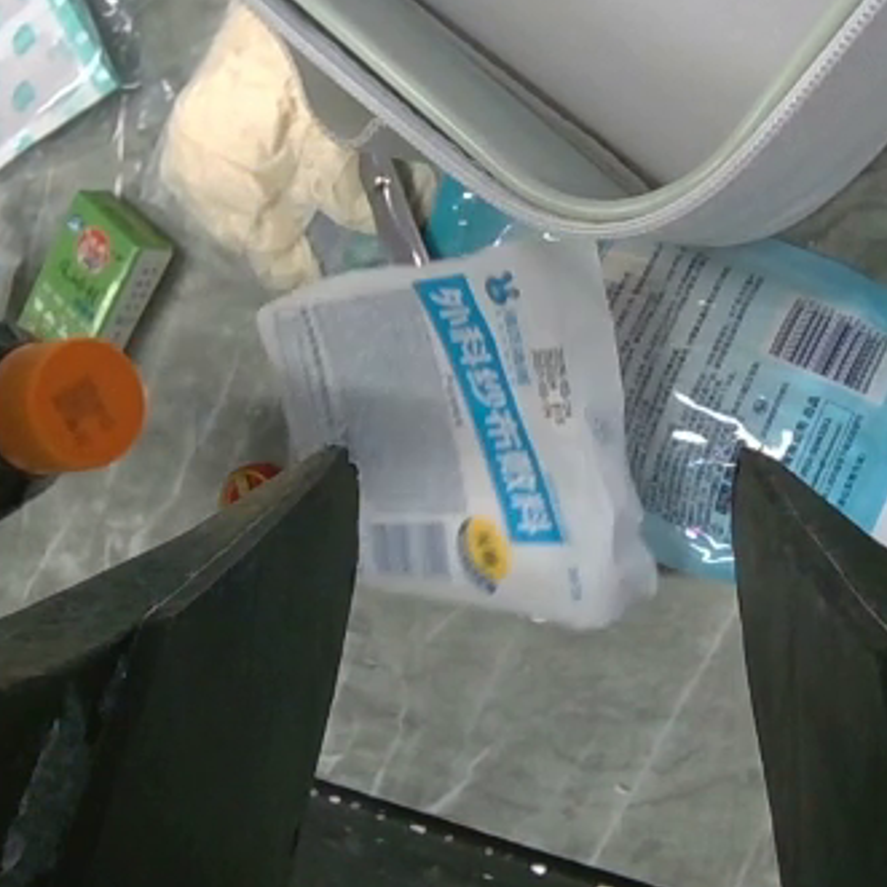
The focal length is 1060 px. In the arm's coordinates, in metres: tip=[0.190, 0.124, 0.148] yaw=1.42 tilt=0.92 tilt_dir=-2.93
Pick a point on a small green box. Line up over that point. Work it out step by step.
Small green box: at (105, 263)
Going straight down, the gripper lands at: (771, 396)
Error right in the image ~ -0.219 m
Error up in the image ~ 0.036 m
Image right, in the arm's axes = (cos(yaw), sin(yaw)) = (cos(1.42), sin(1.42)) = (0.150, 0.989)
Image up, in the arm's axes = (-sin(yaw), cos(yaw)) = (-0.989, 0.150)
Move = error right * image right + error up * image up = -0.219 * (0.150, 0.989) + 0.036 * (-0.989, 0.150) = (-0.068, -0.211) m
Goal = tip + move = (0.190, 0.124) + (-0.068, -0.211) = (0.122, -0.087) m
Distance to move = sqrt((-0.068)**2 + (-0.211)**2) = 0.222 m
Lined up to begin with (within 0.02 m)? 0.222 >= 0.02, so no
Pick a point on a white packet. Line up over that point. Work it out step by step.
White packet: at (462, 376)
Going straight down, the gripper lands at: (771, 396)
Error right in the image ~ -0.076 m
Error up in the image ~ 0.004 m
Image right, in the arm's axes = (cos(yaw), sin(yaw)) = (cos(1.42), sin(1.42)) = (0.150, 0.989)
Image up, in the arm's axes = (-sin(yaw), cos(yaw)) = (-0.989, 0.150)
Move = error right * image right + error up * image up = -0.076 * (0.150, 0.989) + 0.004 * (-0.989, 0.150) = (-0.015, -0.075) m
Goal = tip + move = (0.190, 0.124) + (-0.015, -0.075) = (0.175, 0.049) m
Distance to move = sqrt((-0.015)**2 + (-0.075)**2) = 0.076 m
Lined up to begin with (within 0.02 m)? 0.076 >= 0.02, so no
